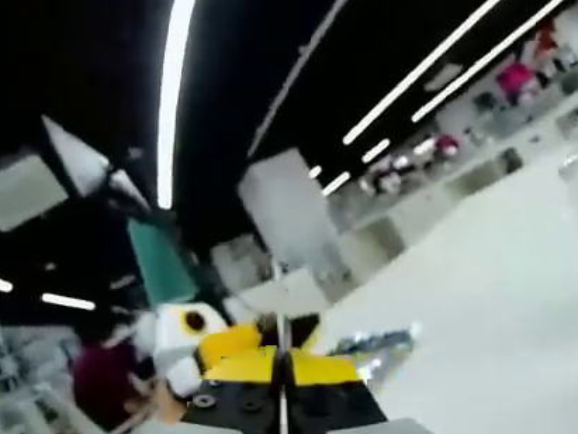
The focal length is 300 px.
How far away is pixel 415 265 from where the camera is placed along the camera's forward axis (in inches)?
22.51

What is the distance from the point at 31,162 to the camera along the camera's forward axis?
1828 mm

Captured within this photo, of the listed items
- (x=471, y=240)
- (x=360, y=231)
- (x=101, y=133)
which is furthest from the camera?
(x=360, y=231)

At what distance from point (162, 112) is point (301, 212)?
8.383 ft

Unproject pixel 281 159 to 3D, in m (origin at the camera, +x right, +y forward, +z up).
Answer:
(-0.110, 4.628, 0.893)

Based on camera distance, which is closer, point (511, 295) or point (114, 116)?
point (511, 295)

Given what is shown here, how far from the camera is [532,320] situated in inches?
6.82

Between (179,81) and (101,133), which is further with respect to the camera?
(101,133)

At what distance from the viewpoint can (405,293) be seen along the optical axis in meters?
0.45

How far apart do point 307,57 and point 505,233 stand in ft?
10.05

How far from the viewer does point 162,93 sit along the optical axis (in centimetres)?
221.1

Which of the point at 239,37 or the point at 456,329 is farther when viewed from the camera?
the point at 239,37

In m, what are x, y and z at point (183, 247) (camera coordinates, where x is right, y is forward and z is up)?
(-0.358, 0.969, -0.102)

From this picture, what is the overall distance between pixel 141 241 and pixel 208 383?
79.2 cm

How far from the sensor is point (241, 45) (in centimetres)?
258.2

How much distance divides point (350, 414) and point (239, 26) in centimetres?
293.9

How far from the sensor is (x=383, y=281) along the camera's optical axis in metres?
0.61

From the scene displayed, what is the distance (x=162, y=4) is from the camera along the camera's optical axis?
169.7 cm

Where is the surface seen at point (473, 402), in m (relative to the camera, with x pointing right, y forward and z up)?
(0.125, 0.144, -0.124)

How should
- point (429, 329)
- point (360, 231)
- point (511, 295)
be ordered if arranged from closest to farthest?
point (511, 295) → point (429, 329) → point (360, 231)

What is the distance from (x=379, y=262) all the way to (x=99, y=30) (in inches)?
146.28

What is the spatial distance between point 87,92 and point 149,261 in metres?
2.27

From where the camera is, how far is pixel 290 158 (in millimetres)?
4625
